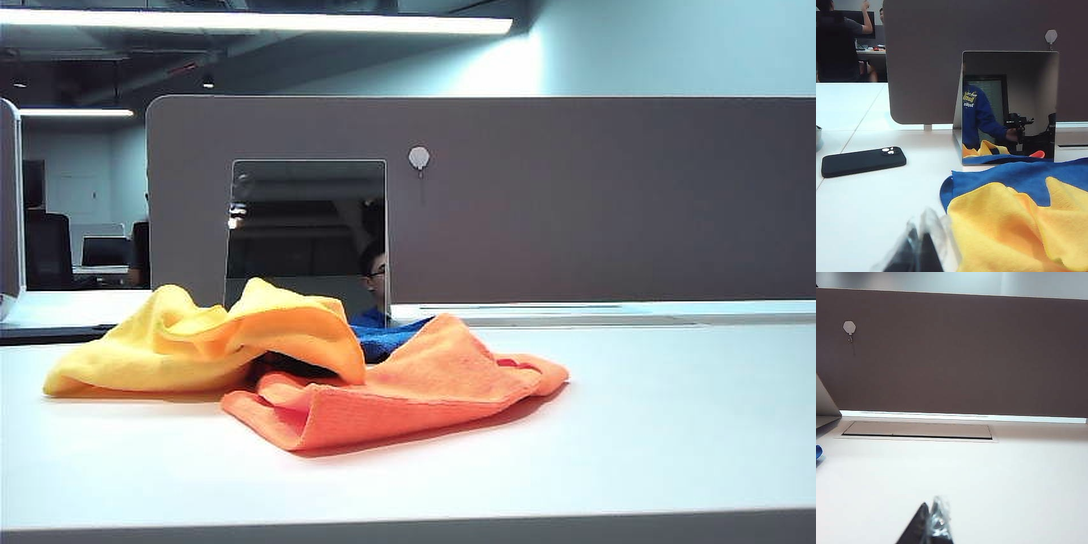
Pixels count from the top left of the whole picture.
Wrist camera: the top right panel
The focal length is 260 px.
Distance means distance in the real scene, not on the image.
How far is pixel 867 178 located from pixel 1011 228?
283 millimetres

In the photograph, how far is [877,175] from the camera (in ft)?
1.588

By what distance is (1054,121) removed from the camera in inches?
21.46

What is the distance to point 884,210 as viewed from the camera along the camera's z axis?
0.393m

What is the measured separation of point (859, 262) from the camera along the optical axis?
30.2cm

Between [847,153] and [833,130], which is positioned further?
[833,130]

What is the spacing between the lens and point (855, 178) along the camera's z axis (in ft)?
1.557

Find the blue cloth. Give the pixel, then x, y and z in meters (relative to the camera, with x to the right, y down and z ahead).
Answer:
(1029,178), at (0.143, 0.079, 0.477)

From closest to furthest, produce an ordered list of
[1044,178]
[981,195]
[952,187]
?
[981,195]
[952,187]
[1044,178]

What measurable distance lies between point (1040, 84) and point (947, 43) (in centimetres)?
24.4

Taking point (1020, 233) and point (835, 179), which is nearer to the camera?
point (1020, 233)

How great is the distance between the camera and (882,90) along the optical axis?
1168mm

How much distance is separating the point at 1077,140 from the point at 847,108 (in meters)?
0.731

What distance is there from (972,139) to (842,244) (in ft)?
1.027

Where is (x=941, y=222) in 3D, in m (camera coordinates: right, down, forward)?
(-0.014, 0.116, 0.347)

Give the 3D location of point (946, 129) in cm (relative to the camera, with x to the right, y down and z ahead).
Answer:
(-1.5, -2.0, 73.2)

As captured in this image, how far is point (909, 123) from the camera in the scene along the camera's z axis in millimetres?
696

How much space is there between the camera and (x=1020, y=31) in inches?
25.16
